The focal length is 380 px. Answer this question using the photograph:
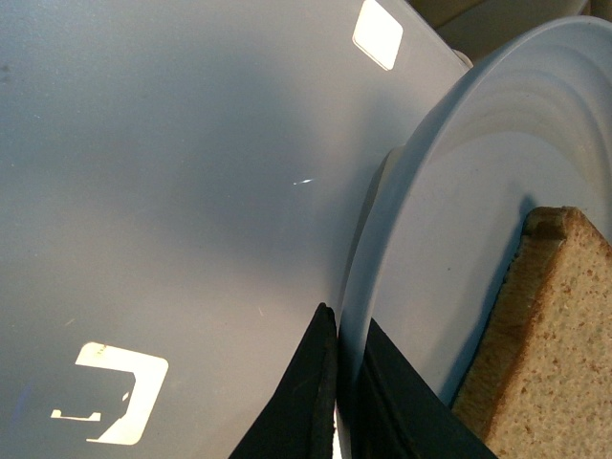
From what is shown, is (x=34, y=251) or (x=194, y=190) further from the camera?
(x=194, y=190)

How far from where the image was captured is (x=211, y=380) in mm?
332

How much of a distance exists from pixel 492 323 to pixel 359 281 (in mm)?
83

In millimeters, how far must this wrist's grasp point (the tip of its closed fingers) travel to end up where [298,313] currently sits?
290

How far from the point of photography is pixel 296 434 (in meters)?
0.06

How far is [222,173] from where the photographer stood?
1.149ft

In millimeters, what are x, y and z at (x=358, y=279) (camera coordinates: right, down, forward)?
(12, 10, 85)

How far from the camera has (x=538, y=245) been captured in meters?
0.15

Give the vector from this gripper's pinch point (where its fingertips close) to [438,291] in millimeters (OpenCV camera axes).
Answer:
(36, -2, 26)

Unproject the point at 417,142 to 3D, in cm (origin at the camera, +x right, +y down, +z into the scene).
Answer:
(2.6, -2.1, 8.7)

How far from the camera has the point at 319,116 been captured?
0.42 metres

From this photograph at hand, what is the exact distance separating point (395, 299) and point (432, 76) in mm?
498

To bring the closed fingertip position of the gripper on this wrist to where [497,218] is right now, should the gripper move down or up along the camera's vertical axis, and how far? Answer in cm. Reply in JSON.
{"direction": "up", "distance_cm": 2.7}

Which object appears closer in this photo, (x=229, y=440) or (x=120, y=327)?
(x=120, y=327)

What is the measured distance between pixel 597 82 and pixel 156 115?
0.30m

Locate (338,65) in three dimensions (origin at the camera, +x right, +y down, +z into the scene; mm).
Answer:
(37, -193, 434)

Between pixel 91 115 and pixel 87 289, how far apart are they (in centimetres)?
13.4

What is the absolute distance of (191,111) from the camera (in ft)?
1.11

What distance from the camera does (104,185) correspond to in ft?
0.97

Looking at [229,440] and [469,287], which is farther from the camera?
[229,440]

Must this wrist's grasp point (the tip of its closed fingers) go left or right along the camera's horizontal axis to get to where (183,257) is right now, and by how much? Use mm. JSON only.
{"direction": "left", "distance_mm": 113}

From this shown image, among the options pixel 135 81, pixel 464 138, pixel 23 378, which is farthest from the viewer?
pixel 135 81

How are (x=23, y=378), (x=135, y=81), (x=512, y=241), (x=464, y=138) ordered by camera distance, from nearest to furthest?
(x=464, y=138) → (x=512, y=241) → (x=23, y=378) → (x=135, y=81)

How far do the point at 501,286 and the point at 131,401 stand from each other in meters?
0.28

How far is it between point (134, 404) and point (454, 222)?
284 mm

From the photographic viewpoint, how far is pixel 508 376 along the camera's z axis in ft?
0.42

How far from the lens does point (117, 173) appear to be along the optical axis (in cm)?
30.1
